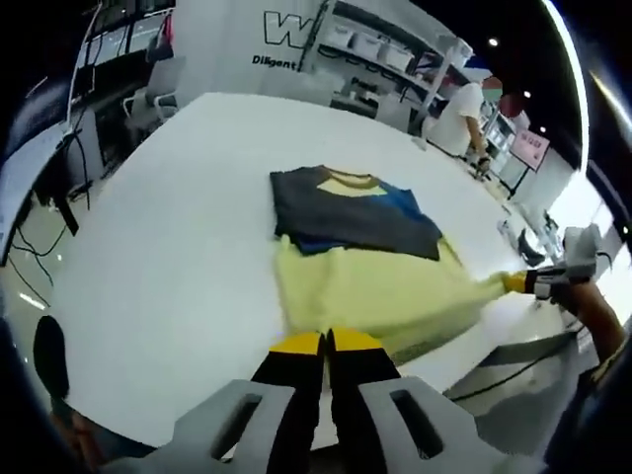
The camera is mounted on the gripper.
From the viewpoint of this photo, the person at (464, 109) is 106.9 centimeters away.
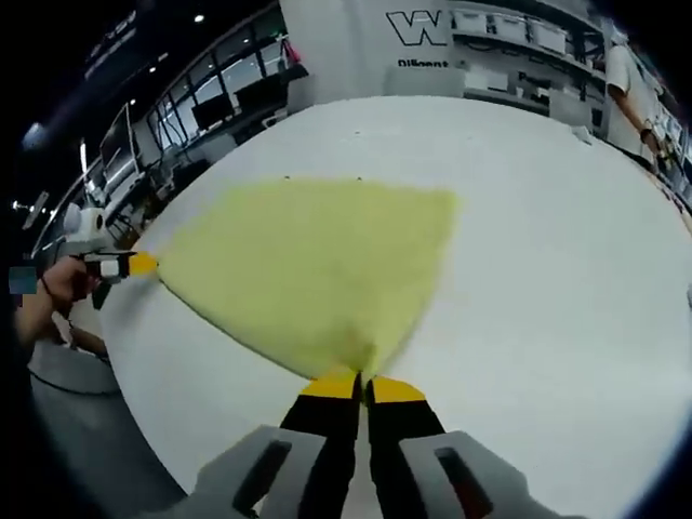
From the viewpoint of this photo, the garment at (314, 265) is 18.3 centimeters away.
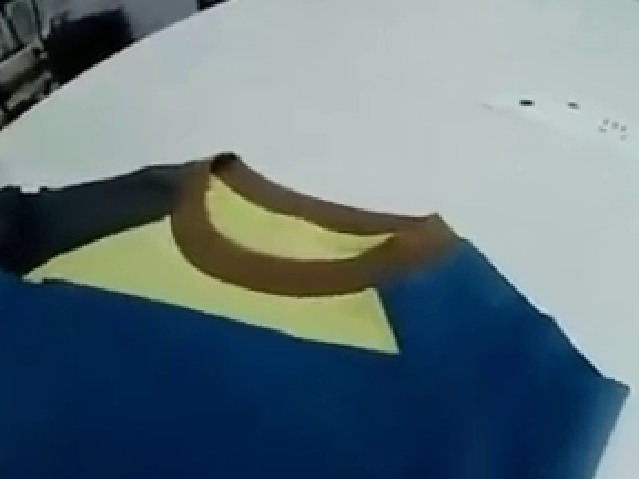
From the viewpoint of this photo, the brown collar at (300, 249) is 20.0 centimeters away.
